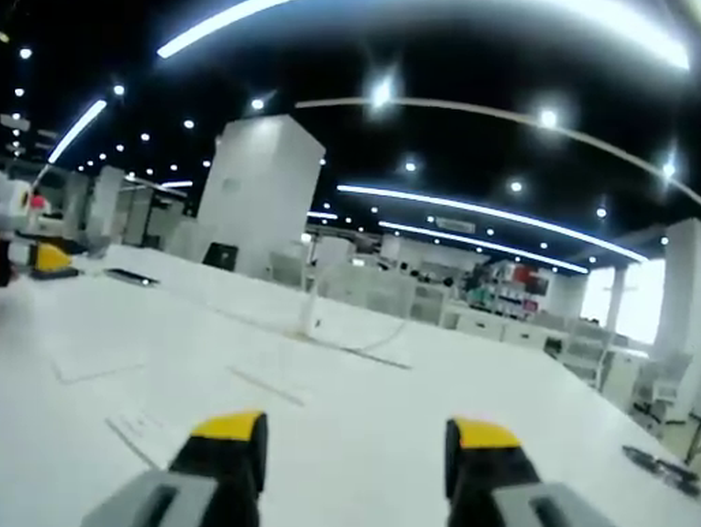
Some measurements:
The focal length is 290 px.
the surface at (441, 344) z distance from camera	0.74 m
distance camera to the surface at (262, 56)	2.36 m
the surface at (188, 169) distance from viewpoint	4.92 m
camera range to the surface at (428, 63)	2.17 m
the surface at (435, 488) depth	0.16 m
Distance (the surface at (169, 130), the surface at (262, 56))	2.65 m
the surface at (304, 108) camera distance	3.41 m
the surface at (169, 130) depth	3.87 m
